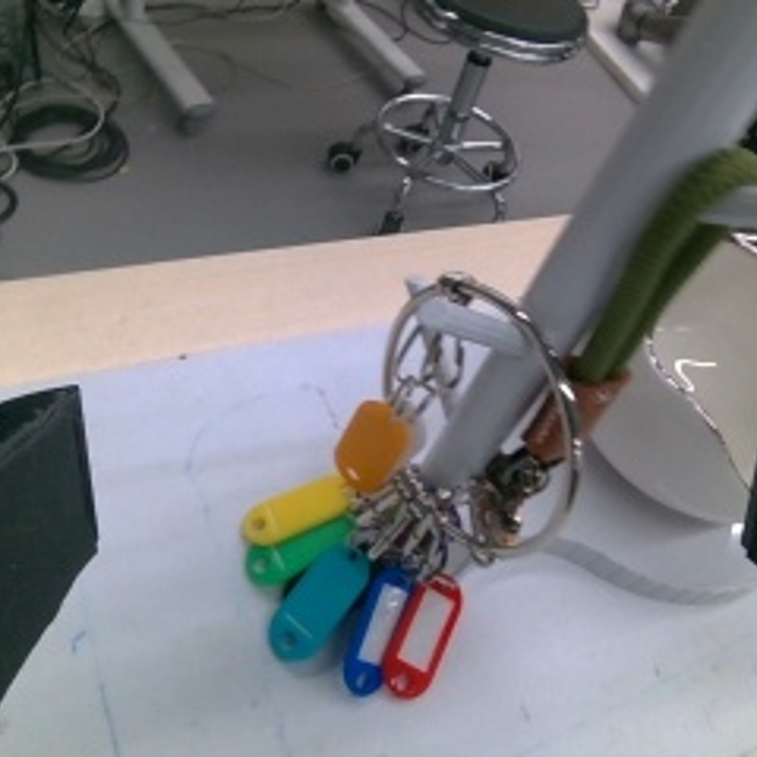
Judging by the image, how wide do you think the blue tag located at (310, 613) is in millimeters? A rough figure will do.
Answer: Somewhere near 20 mm.
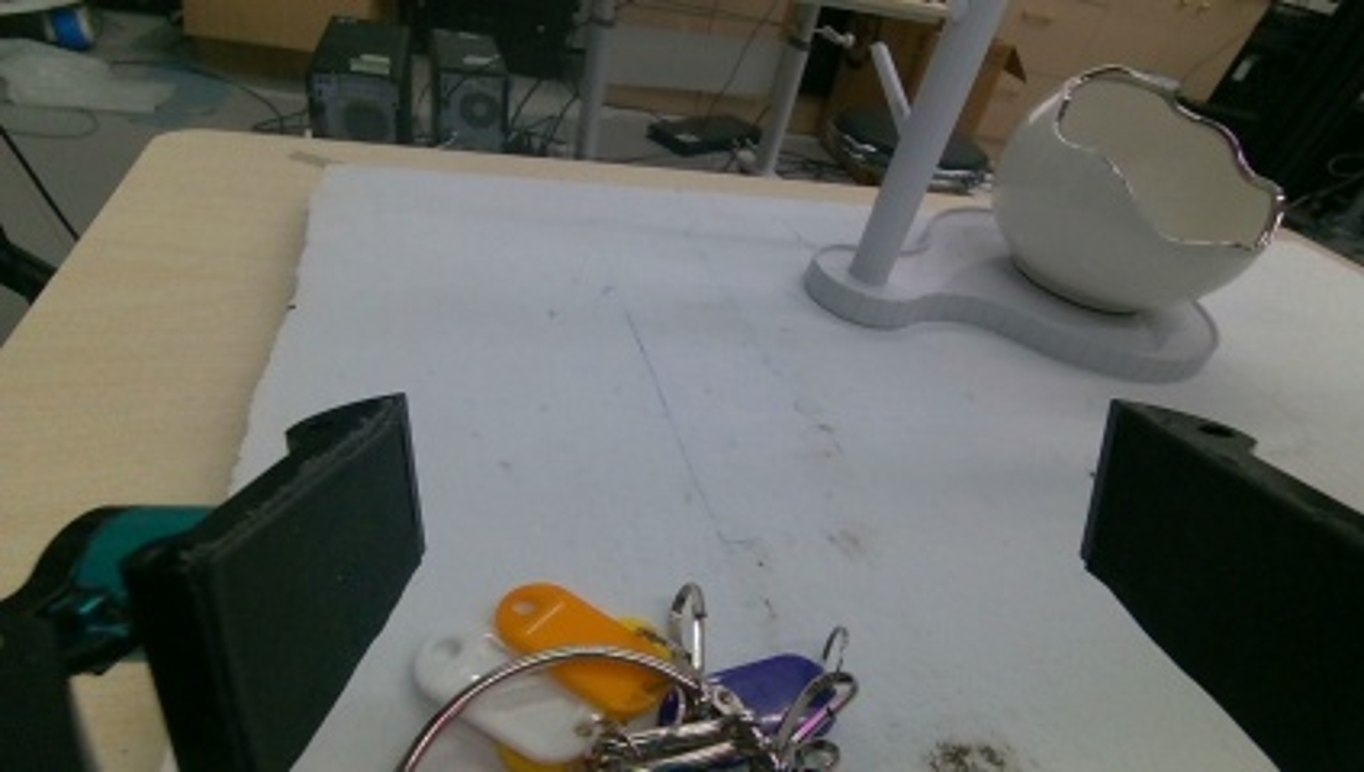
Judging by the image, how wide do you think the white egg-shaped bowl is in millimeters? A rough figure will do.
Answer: Somewhere near 124 mm.
